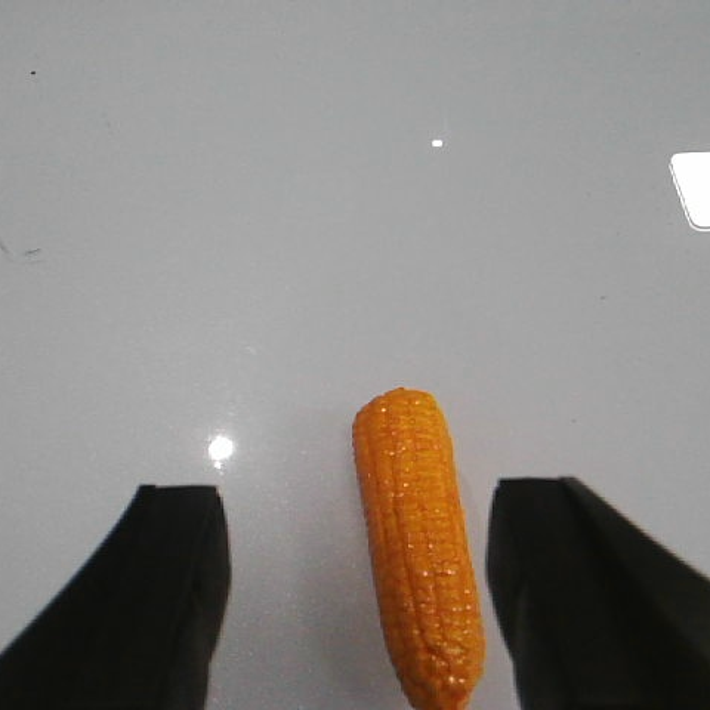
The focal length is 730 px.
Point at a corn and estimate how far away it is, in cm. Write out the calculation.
Pixel: (425, 580)
Endpoints: (372, 559), (466, 542)
Size in the image = √((466 - 372)² + (559 - 542)²) = 96 px
Actual size ≈ 3.8 cm
Distance = focal length × actual size / size in the image = 730 × 3.8 / 96 = 28.9 cm
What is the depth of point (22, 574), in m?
0.334
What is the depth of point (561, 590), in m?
0.088
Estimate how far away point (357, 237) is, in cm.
45.5
